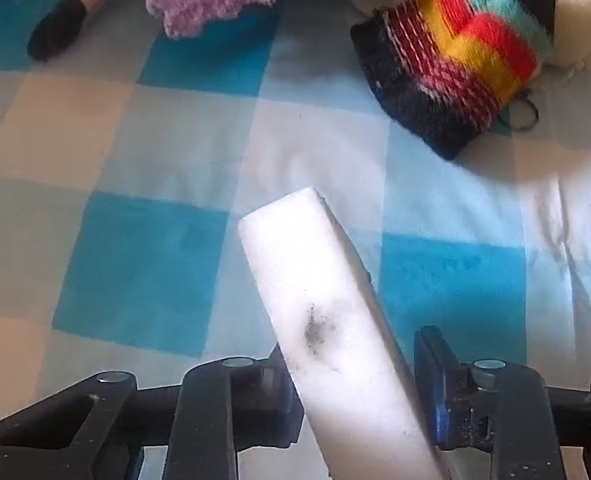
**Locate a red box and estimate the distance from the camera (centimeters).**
Not in this picture.

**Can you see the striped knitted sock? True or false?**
True.

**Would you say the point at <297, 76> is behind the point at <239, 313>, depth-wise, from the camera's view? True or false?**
True.

